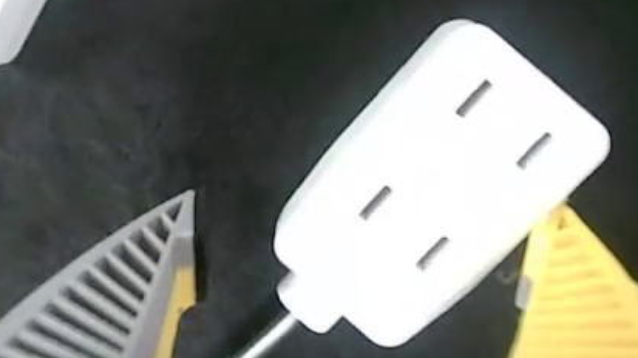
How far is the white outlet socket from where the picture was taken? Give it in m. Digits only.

0.111

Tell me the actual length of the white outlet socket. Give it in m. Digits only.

0.056

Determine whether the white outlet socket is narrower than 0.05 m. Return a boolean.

true

